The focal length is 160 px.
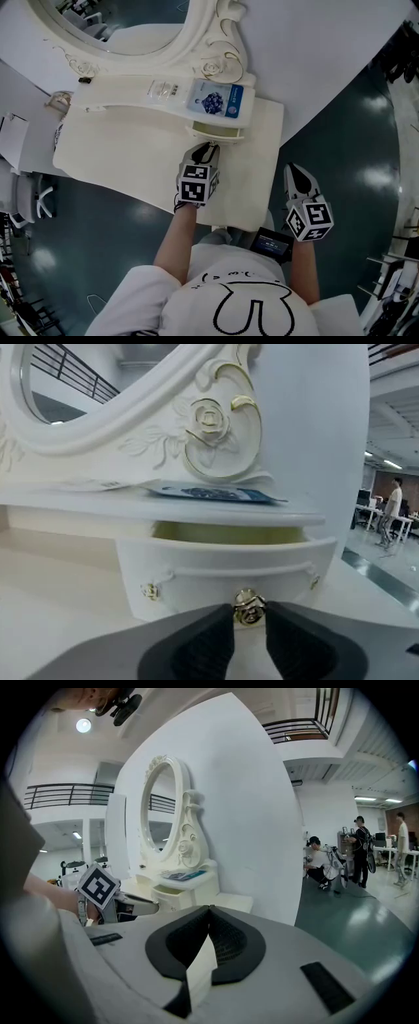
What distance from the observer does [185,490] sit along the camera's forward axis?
0.573 ft

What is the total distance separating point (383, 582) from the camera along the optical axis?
1295 mm

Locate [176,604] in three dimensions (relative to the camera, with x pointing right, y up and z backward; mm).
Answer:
(-25, -65, -110)

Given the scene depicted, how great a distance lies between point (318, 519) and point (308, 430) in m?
0.245

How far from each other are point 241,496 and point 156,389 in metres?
0.189

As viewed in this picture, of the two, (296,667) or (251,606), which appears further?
(251,606)

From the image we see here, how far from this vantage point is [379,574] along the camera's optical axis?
1.473 m

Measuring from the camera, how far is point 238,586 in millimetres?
104

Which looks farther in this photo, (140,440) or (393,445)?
(393,445)

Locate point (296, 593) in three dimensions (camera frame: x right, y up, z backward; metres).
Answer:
(0.066, -0.065, -0.108)

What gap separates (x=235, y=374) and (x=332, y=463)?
0.273 metres

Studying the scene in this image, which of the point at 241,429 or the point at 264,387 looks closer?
the point at 241,429

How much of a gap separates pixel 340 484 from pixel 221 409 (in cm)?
31.4

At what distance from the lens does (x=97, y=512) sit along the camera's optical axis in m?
0.129

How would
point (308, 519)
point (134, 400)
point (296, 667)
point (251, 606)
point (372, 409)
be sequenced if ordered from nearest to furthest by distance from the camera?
point (296, 667) → point (251, 606) → point (308, 519) → point (134, 400) → point (372, 409)

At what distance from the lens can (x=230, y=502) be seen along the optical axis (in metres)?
0.154

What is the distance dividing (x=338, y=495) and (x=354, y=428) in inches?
6.84

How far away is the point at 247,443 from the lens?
234mm

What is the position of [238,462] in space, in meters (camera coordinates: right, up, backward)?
(0.041, 0.075, -0.239)

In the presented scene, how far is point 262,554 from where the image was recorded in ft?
0.337

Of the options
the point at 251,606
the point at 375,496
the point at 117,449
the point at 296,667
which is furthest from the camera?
the point at 375,496

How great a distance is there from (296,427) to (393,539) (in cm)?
571.9

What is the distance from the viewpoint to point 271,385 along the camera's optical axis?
0.255 m
